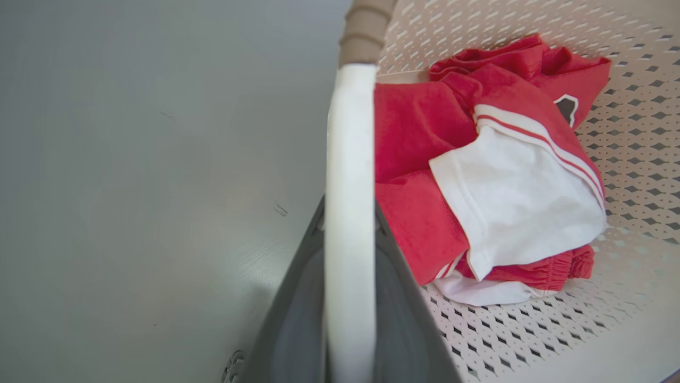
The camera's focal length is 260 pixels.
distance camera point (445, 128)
approximately 15 centimeters
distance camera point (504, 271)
approximately 18 centimeters
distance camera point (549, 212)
approximately 16 centimeters
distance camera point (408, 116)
approximately 16 centimeters
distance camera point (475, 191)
approximately 15 centimeters
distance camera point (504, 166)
approximately 15 centimeters
